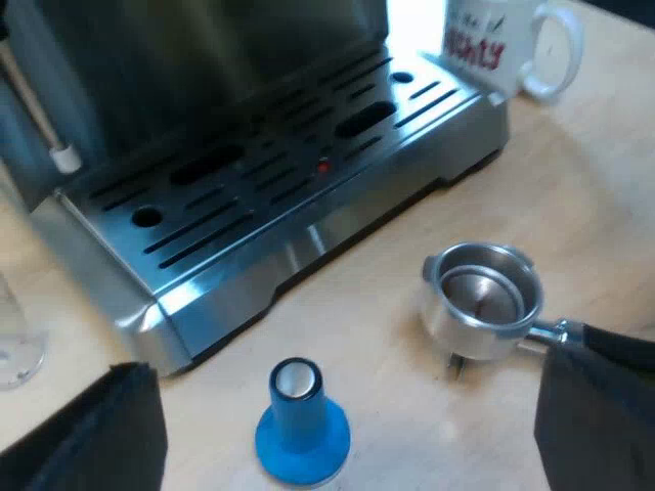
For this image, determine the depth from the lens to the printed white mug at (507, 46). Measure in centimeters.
about 50.3 cm
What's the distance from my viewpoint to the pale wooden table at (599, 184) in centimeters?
about 47.3 cm
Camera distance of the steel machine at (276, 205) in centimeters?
about 38.1 cm
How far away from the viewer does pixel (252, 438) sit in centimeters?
about 34.0 cm
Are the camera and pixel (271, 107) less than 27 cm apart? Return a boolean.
false
